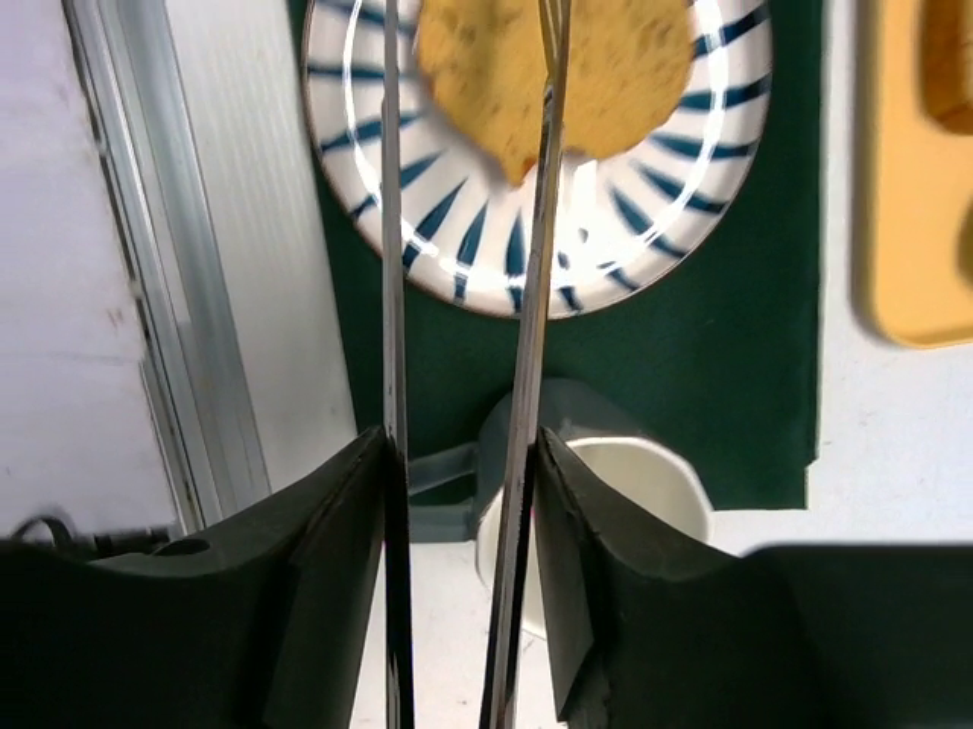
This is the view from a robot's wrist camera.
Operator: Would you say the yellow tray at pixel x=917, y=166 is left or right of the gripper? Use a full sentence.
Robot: To center on the yellow tray at pixel x=917, y=166, the arm must translate right.
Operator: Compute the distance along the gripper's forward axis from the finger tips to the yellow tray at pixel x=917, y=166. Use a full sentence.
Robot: The fingertips would come level with the yellow tray at pixel x=917, y=166 after a forward move of 0.191 metres.
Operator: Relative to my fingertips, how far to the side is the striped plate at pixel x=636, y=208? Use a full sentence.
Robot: The left-right offset of the striped plate at pixel x=636, y=208 with respect to the end effector is 0.075 metres right.
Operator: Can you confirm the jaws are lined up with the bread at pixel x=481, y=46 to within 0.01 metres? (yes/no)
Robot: no
